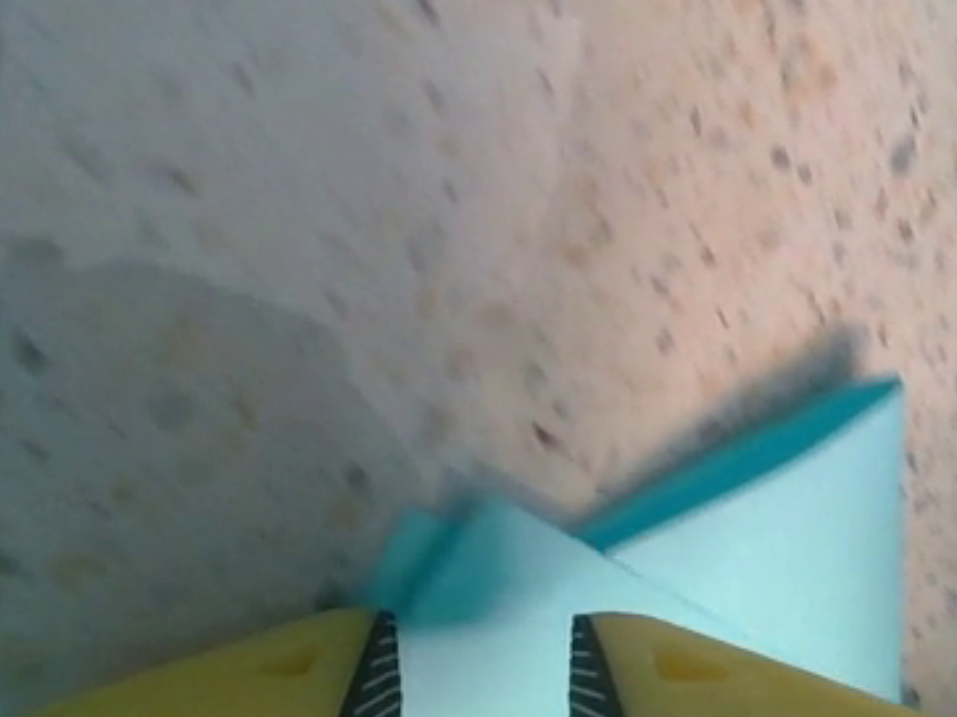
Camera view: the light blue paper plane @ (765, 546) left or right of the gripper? right
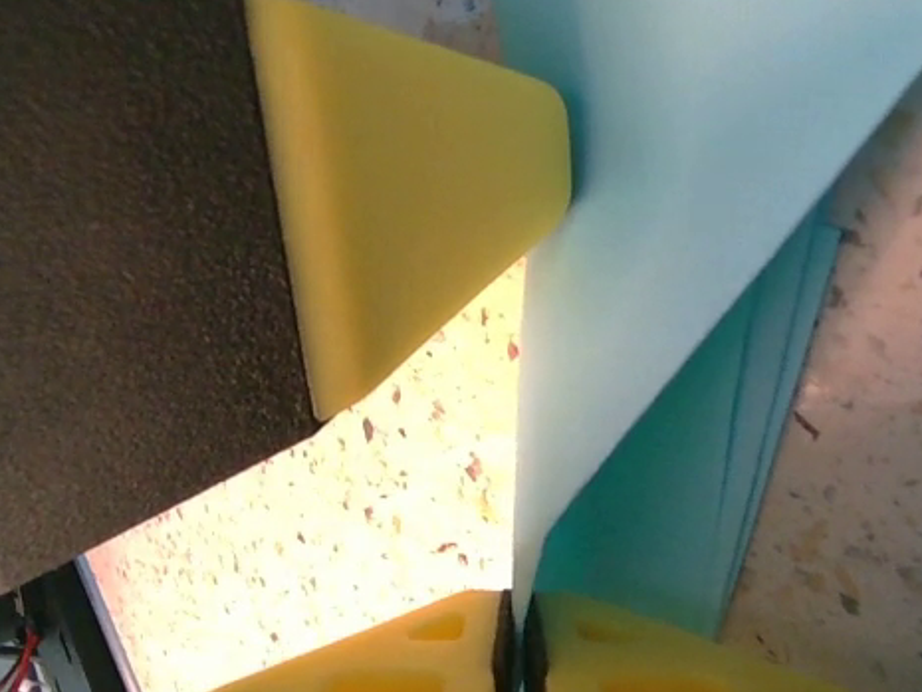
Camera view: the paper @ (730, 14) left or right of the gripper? right
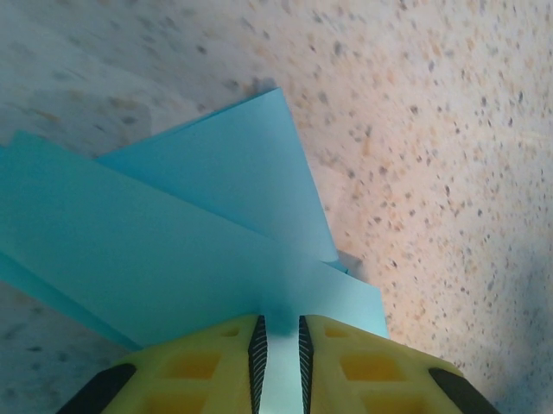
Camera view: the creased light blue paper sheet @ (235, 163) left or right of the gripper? left
